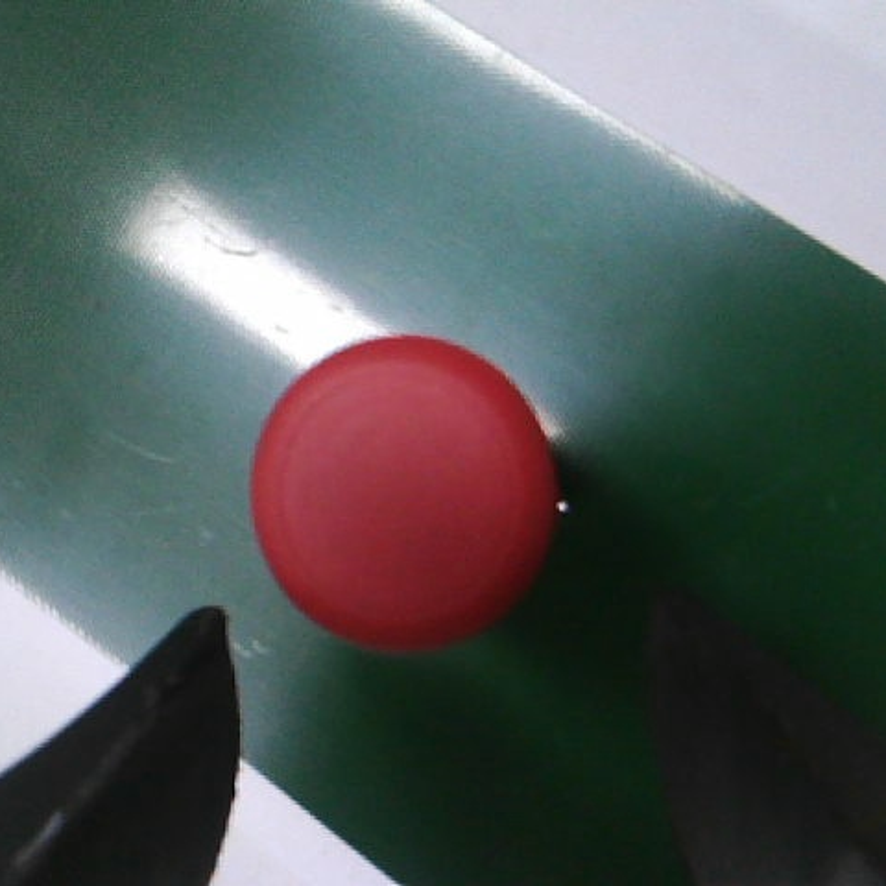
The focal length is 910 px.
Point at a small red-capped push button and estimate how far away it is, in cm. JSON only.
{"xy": [405, 490], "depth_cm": 11.0}
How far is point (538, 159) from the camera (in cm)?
18.4
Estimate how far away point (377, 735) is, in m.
0.181
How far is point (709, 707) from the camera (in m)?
0.091
